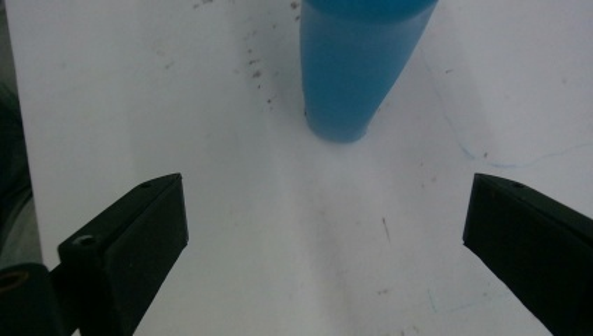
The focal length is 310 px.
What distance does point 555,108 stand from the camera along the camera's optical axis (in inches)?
7.90

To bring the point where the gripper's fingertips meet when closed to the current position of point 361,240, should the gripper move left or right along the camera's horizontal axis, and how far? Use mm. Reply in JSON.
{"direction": "right", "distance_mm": 34}

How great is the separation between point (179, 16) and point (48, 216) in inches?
7.04

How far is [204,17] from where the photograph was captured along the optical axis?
0.234m

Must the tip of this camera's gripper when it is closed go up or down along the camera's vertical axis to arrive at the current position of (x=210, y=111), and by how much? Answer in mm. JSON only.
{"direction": "up", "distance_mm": 48}

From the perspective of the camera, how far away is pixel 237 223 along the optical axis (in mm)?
207

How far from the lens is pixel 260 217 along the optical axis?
0.677 feet

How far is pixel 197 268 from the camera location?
0.672 feet

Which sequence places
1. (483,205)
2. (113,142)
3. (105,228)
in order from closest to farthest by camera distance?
(105,228) → (483,205) → (113,142)

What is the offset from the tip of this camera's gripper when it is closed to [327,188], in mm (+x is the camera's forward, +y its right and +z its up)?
(93, 13, -7)

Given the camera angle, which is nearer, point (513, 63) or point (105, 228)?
point (105, 228)

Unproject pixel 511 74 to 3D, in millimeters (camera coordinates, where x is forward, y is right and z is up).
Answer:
(207, 148, 64)

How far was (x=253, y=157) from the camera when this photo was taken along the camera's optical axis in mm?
213

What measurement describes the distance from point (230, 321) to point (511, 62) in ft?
0.848

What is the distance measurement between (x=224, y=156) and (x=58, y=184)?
0.128m

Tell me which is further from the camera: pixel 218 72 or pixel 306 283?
pixel 218 72

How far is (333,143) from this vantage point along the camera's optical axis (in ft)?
0.688

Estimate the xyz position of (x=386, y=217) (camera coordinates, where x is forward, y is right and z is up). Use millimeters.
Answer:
(199, 59, -33)

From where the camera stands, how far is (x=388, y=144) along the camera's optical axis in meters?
0.207

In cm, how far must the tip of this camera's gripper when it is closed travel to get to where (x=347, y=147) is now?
10.2

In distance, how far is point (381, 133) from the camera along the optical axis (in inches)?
8.21

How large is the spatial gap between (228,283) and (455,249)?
148 millimetres

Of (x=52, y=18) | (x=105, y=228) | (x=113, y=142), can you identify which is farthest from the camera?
(x=52, y=18)

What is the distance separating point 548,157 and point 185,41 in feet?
0.878

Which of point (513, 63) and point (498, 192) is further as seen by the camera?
point (513, 63)

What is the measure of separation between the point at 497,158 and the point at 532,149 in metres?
0.023

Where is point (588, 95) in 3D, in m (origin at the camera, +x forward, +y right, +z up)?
(0.200, 0.193, 0.047)
